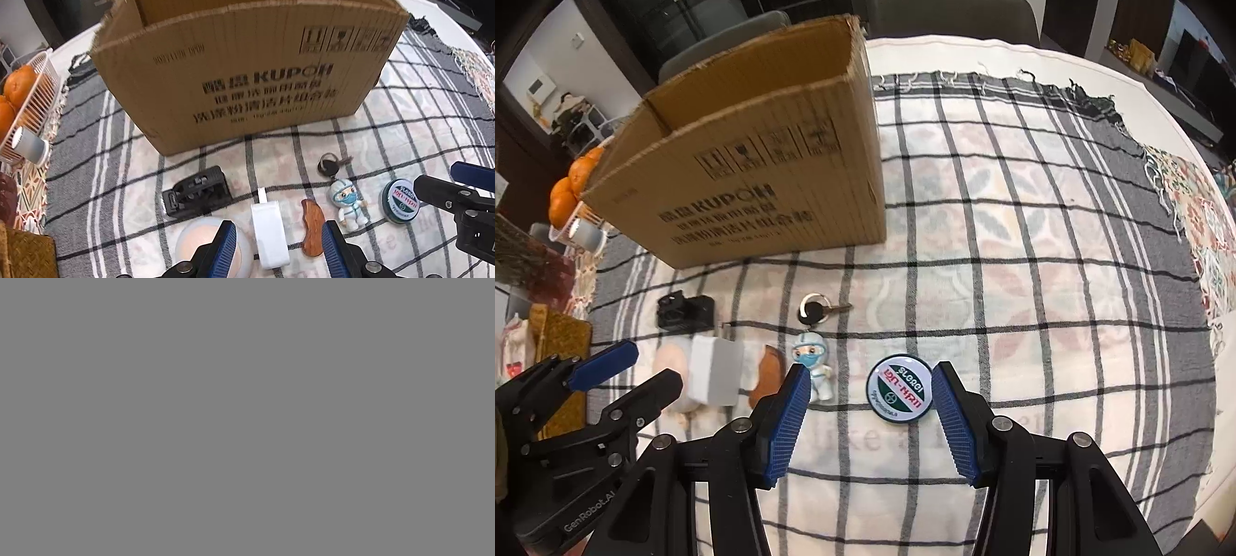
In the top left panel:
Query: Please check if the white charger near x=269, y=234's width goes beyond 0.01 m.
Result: yes
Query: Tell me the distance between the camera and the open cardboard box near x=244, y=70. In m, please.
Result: about 0.138 m
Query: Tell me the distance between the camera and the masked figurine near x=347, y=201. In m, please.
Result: about 0.199 m
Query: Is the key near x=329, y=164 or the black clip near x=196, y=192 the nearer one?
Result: the black clip
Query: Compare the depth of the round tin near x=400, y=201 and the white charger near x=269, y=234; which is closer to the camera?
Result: the white charger
